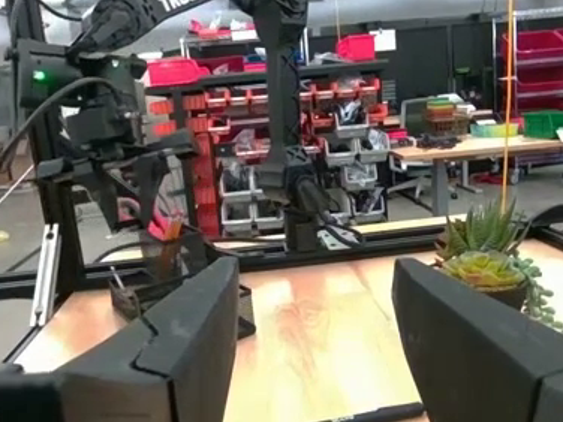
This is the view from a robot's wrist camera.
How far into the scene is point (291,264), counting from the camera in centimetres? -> Around 74 cm
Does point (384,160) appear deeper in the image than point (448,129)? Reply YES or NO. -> NO
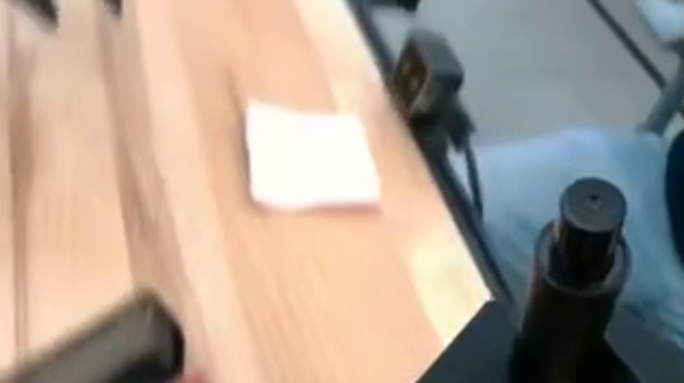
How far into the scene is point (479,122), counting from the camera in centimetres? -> Around 197 cm
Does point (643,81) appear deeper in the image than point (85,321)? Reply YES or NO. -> YES
